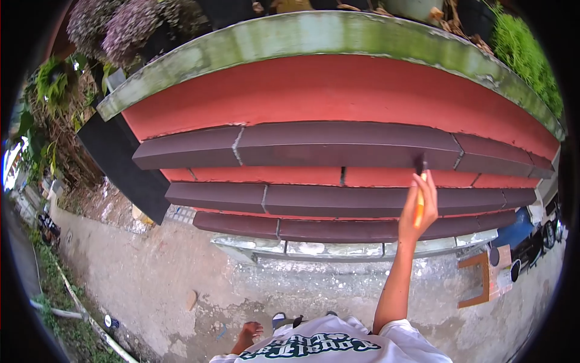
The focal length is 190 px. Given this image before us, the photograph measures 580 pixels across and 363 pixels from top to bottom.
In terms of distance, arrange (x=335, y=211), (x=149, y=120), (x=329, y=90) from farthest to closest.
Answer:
1. (x=335, y=211)
2. (x=149, y=120)
3. (x=329, y=90)

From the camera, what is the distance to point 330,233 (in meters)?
0.82

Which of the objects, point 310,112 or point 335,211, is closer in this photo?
point 310,112

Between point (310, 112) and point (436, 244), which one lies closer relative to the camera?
point (310, 112)

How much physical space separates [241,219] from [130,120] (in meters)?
0.73

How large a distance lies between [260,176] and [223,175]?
0.503ft

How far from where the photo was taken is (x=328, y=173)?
2.000 feet

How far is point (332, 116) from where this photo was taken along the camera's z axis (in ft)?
1.42

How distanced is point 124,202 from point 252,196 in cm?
363.6

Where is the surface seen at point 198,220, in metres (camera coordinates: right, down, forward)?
(-0.523, 0.214, 0.948)

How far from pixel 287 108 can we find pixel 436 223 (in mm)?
988

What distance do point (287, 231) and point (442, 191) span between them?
0.80 m

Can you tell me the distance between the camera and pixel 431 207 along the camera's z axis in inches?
11.31

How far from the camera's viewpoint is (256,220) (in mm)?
929

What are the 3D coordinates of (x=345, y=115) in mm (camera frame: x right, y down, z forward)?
(136, -165, 425)

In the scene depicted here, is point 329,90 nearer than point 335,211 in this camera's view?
Yes

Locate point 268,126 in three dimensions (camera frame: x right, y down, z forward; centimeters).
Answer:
(-5.8, -15.0, 48.1)

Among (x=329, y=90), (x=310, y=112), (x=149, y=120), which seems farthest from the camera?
(x=149, y=120)

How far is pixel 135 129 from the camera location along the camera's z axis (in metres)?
0.53

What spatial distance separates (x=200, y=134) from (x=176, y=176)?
14.75 inches

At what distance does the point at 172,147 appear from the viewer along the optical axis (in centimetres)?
52.9

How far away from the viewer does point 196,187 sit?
2.494 ft

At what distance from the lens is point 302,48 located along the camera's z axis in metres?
0.24
